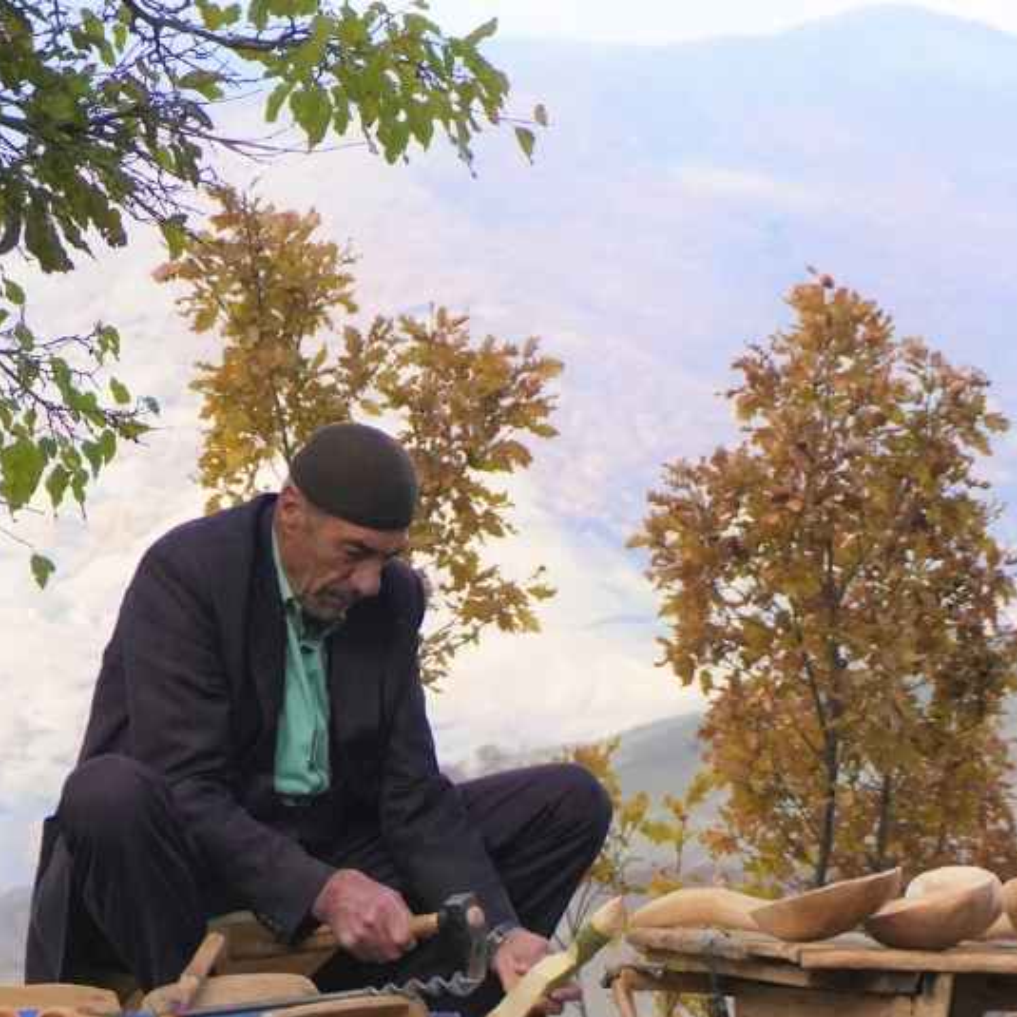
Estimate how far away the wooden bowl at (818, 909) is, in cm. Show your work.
Opposite edges: (756, 927), (902, 883)
Physical size ≈ 27.8 cm
Size in pixels = √((902 − 756)² + (927 − 883)²) = 152 px
Focal length ≈ 2260 px
Distance from the camera = focal length × physical size / size in pixels = 2260 × 27.8 / 152 = 413.3 cm
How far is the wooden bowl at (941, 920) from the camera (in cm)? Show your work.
Opposite edges: (868, 934), (1000, 908)
Physical size ≈ 24.3 cm
Size in pixels = √((1000 − 868)² + (934 − 908)²) = 135 px
Distance from the camera = focal length × physical size / size in pixels = 2260 × 24.3 / 135 = 406.8 cm
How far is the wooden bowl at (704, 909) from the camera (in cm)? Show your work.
Opposite edges: (629, 918), (754, 920)
Physical size ≈ 24.4 cm
Size in pixels = √((754 − 629)² + (920 − 918)²) = 125 px
Distance from the camera = focal length × physical size / size in pixels = 2260 × 24.4 / 125 = 441.2 cm
